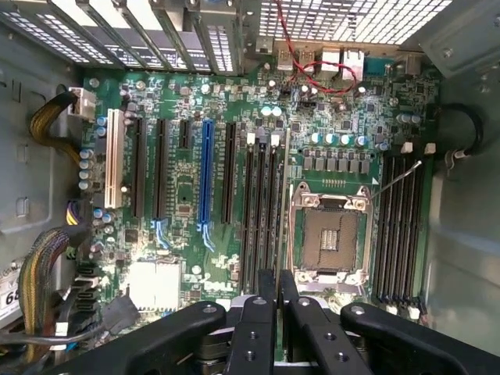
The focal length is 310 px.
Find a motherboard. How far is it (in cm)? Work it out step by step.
Pixel: (219, 179)
Opposite edges: (86, 198), (430, 183)
Span in the image = sqrt((430 - 86)**2 + (198 - 183)**2) = 344 px
Real span ~ 31.3 cm
Depth = focal length * real span / span in the image = 310 * 31.3 / 344 = 28.2 cm
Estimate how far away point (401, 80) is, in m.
0.27
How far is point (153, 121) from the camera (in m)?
0.28
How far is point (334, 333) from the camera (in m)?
0.09
